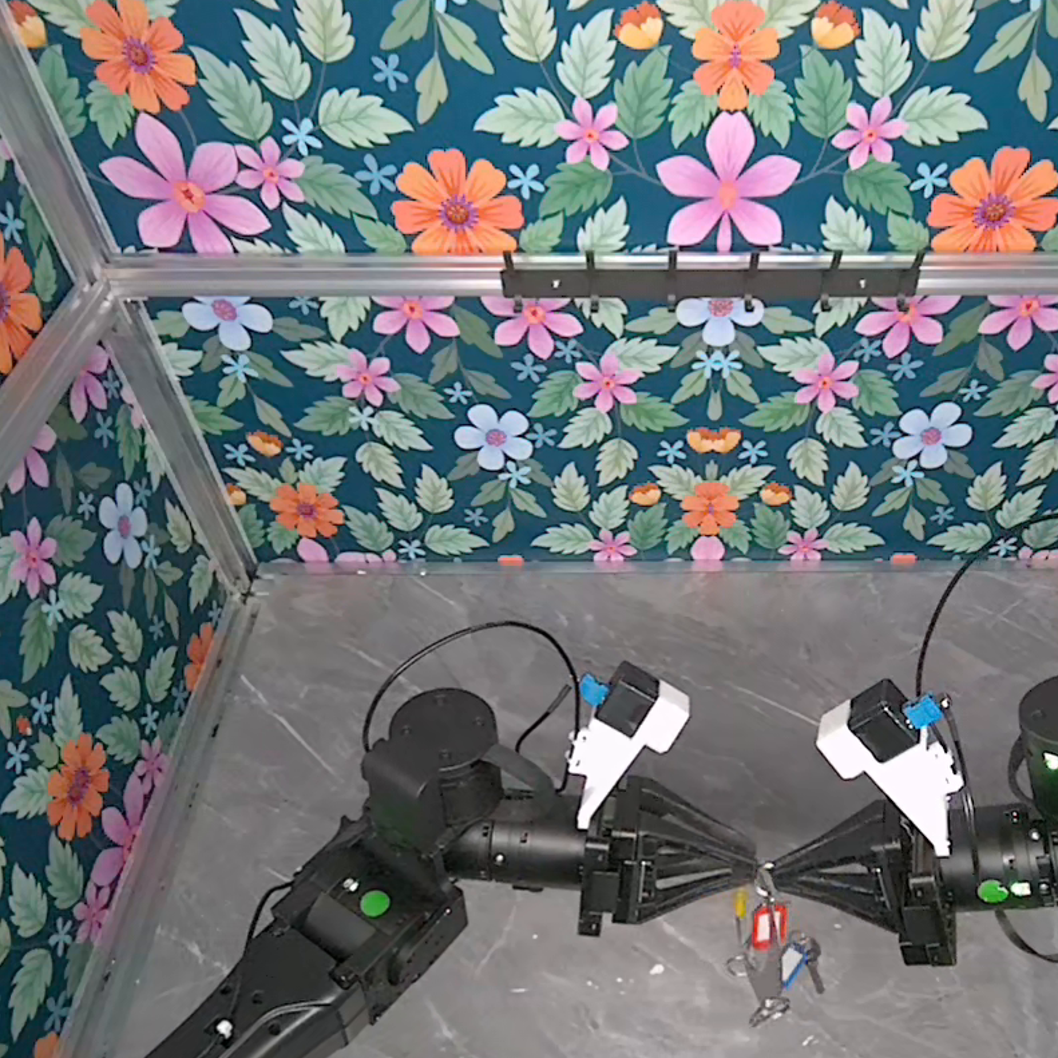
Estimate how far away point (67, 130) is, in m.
0.861
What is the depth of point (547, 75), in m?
0.822
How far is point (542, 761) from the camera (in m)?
0.570
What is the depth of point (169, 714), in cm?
112.6
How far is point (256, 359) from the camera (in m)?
1.039
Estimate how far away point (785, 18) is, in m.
0.786
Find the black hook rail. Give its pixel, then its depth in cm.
(670, 285), 93.5 cm
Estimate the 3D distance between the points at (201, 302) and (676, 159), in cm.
49.6
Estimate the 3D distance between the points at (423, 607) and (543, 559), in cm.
16.5
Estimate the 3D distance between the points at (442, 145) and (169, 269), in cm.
31.0
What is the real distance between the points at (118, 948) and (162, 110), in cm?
77.7
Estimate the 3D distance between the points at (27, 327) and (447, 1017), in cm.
71.9
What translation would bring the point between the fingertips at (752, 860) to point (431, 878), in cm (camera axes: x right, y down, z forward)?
-18.3, 0.0, -4.5
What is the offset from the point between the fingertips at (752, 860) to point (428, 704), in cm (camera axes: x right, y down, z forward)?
-18.2, -9.7, -5.3
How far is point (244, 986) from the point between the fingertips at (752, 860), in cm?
28.5
